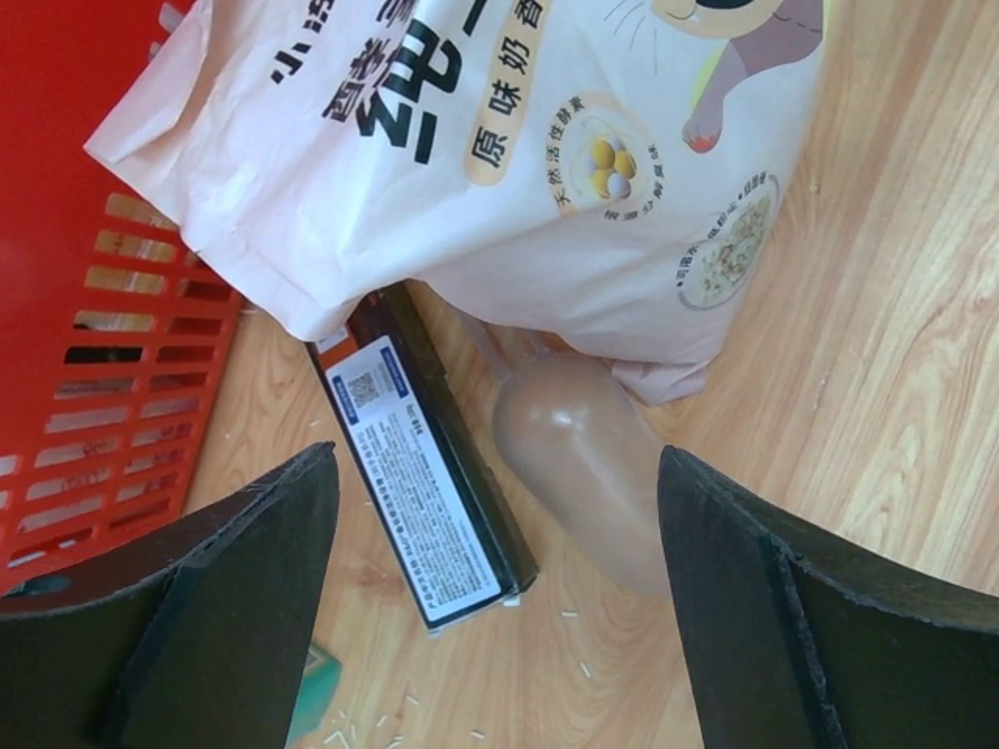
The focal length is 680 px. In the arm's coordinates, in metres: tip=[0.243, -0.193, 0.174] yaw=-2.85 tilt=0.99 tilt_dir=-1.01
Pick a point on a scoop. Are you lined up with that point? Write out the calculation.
Scoop: at (575, 440)
Spot straight below the gripper: (622, 437)
Gap right in the image ≈ -0.017 m
Gap up in the image ≈ -0.002 m
Image right, in the arm's axes = (cos(yaw), sin(yaw)) = (cos(-2.85), sin(-2.85)) = (-0.958, -0.287)
Image up, in the arm's axes = (-sin(yaw), cos(yaw)) = (0.287, -0.958)
Move = gap right × image right + gap up × image up = -0.017 × (-0.958, -0.287) + (-0.002) × (0.287, -0.958) = (0.016, 0.007) m
Target = tip + move = (0.243, -0.193) + (0.016, 0.007) = (0.259, -0.186) m
Distance to move = √(0.016² + 0.007²) = 0.017 m
Lined up (within 0.02 m)? 0.017 < 0.02, so yes
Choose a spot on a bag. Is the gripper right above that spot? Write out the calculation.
Bag: at (529, 152)
Spot straight below the gripper: (622, 437)
Gap right in the image ≈ 0.004 m
Gap up in the image ≈ 0.072 m
Image right, in the arm's axes = (cos(yaw), sin(yaw)) = (cos(-2.85), sin(-2.85)) = (-0.958, -0.287)
Image up, in the arm's axes = (-sin(yaw), cos(yaw)) = (0.287, -0.958)
Move = gap right × image right + gap up × image up = 0.004 × (-0.958, -0.287) + 0.072 × (0.287, -0.958) = (0.017, -0.070) m
Target = tip + move = (0.243, -0.193) + (0.017, -0.070) = (0.260, -0.263) m
Distance to move = √(0.017² + (-0.070)²) = 0.072 m
Lined up (within 0.02 m)? 0.072 ≥ 0.02, so no
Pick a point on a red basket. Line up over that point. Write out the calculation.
Red basket: at (33, 319)
Spot straight below the gripper: (622, 437)
Gap right in the image ≈ -0.199 m
Gap up in the image ≈ 0.041 m
Image right, in the arm's axes = (cos(yaw), sin(yaw)) = (cos(-2.85), sin(-2.85)) = (-0.958, -0.287)
Image up, in the arm's axes = (-sin(yaw), cos(yaw)) = (0.287, -0.958)
Move = gap right × image right + gap up × image up = -0.199 × (-0.958, -0.287) + 0.041 × (0.287, -0.958) = (0.202, 0.018) m
Target = tip + move = (0.243, -0.193) + (0.202, 0.018) = (0.445, -0.175) m
Distance to move = √(0.202² + 0.018²) = 0.203 m
Lined up already (within 0.02 m)? 0.203 ≥ 0.02, so no
